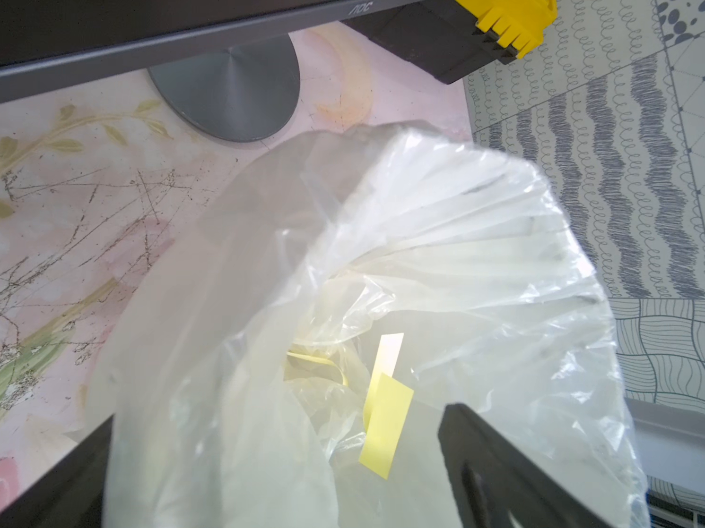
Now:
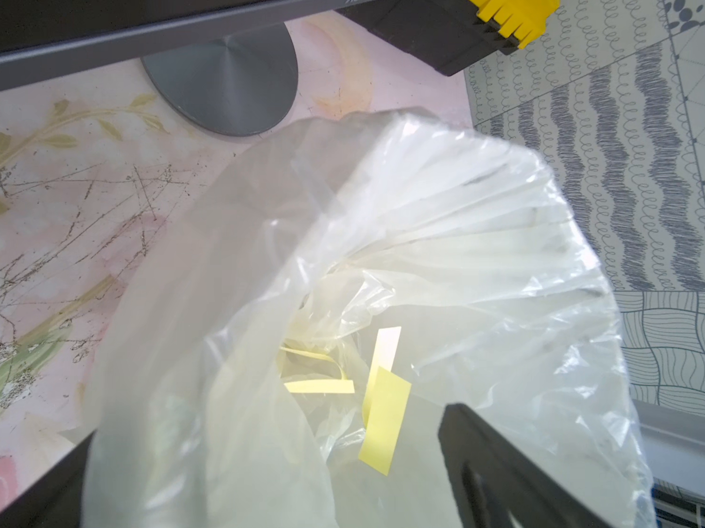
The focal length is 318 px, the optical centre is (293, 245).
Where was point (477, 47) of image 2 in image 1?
[476, 56]
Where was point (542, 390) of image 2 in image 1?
[539, 395]
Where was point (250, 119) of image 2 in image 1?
[252, 125]
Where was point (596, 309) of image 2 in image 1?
[591, 315]
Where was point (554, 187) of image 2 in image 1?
[550, 197]
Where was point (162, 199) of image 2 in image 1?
[165, 203]
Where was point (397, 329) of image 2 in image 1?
[399, 336]
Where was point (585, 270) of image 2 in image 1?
[581, 278]
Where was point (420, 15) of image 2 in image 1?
[420, 25]
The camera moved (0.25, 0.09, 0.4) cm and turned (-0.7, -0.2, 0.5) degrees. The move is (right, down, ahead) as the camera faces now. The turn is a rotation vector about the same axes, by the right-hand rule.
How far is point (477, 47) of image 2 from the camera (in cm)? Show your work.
Same point in image 1: (476, 56)
Lens distortion: small, but non-square pixels can throw off triangulation
Depth by eye ≈ 48.7 cm
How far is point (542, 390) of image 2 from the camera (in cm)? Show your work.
Same point in image 1: (539, 395)
Lens distortion: small, but non-square pixels can throw off triangulation
Depth by eye ≈ 17.8 cm
